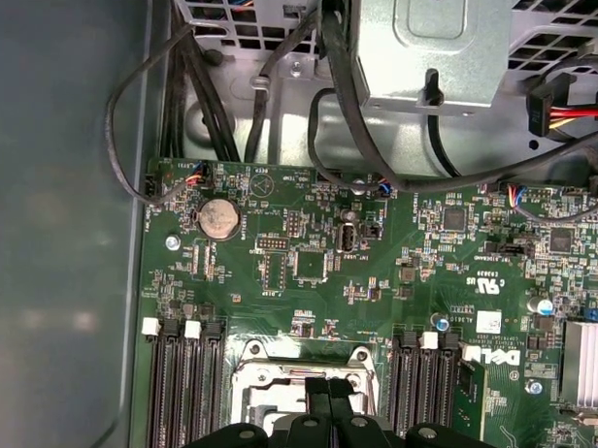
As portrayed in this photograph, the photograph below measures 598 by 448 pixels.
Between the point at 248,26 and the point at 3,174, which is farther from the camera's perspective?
the point at 248,26

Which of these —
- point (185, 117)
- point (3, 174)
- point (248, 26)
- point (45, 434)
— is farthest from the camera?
point (185, 117)

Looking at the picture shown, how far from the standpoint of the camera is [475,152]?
21.7cm

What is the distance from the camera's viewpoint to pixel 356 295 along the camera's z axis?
0.201 metres

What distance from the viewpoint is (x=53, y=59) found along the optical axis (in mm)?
125

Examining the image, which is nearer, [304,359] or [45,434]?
[45,434]

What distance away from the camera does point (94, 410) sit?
0.539 ft

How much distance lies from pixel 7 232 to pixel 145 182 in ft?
0.287

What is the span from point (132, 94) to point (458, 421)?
8.83 inches

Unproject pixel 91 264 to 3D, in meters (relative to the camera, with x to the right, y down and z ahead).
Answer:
(-0.086, 0.017, 0.157)

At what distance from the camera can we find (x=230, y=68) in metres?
0.220

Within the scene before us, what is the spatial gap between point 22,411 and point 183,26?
0.173 metres

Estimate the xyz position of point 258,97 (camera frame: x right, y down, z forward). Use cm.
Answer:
(-2.3, -7.1, 21.6)

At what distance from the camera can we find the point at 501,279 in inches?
7.96

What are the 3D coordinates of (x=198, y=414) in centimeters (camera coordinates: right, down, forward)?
(-5.2, 9.9, 19.6)

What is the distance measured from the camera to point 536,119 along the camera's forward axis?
0.561 feet

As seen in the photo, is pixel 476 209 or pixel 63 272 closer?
pixel 63 272

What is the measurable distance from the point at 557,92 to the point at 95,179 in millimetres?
197

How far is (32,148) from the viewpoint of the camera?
117 mm

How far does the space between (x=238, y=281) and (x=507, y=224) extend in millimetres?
145

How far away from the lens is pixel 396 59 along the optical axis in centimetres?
12.1

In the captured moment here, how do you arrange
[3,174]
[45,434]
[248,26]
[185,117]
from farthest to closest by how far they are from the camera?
[185,117], [248,26], [45,434], [3,174]

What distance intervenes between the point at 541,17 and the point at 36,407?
243mm
